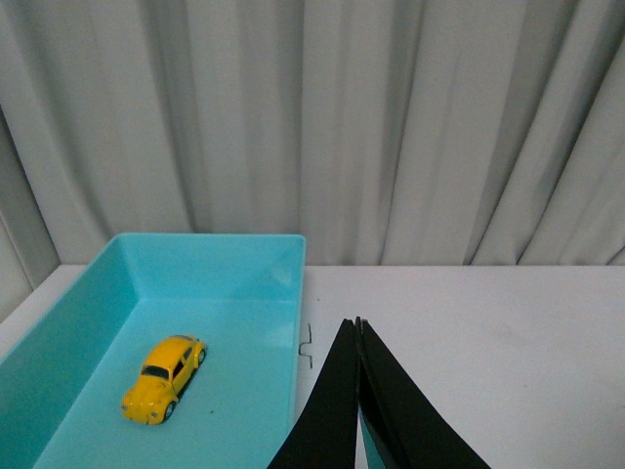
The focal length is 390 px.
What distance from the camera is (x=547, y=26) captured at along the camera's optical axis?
0.430m

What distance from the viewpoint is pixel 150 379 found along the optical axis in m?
0.377

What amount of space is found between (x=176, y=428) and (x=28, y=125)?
0.397m

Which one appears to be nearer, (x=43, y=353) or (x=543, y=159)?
(x=43, y=353)

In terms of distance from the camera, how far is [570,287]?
0.571 metres

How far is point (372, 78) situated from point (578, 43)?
0.225 m

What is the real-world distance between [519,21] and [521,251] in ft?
1.112

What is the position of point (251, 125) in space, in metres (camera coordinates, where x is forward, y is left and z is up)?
(0.478, 0.075, 0.141)

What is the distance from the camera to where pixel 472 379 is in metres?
0.434

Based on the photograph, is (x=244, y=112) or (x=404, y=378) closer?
(x=404, y=378)

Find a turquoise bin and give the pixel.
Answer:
[226, 256]

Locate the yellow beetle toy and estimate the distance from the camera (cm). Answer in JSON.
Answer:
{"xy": [163, 377], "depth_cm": 37.8}

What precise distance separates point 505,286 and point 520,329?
0.088 m

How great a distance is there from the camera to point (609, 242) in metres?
0.593

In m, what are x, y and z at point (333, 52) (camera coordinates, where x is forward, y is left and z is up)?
(0.428, -0.023, 0.207)

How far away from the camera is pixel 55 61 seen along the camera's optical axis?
0.443 meters

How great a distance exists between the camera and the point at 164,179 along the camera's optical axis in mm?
508

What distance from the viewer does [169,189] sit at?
518mm

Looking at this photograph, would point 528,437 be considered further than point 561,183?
No
